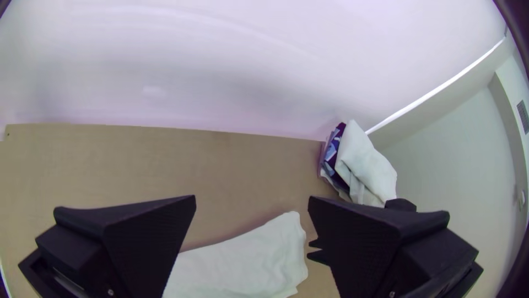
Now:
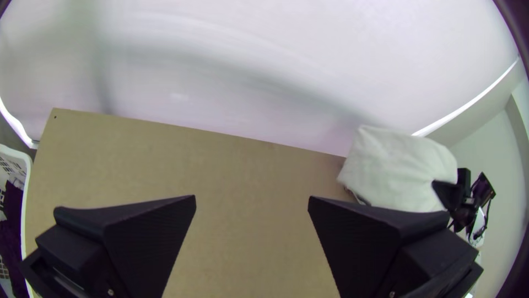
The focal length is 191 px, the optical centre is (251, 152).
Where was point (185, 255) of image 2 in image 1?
hidden
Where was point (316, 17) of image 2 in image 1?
out of view
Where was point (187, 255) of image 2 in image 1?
hidden
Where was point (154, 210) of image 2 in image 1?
on the gripper
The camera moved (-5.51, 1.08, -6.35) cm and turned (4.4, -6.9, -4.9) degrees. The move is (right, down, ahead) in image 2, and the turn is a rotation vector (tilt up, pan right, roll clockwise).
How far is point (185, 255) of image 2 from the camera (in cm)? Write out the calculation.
Match in image 1: hidden, so can't triangulate
Depth ≈ 31.0 cm
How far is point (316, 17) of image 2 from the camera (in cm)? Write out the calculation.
Match in image 1: out of view, so can't triangulate
Depth ≈ 32.9 cm
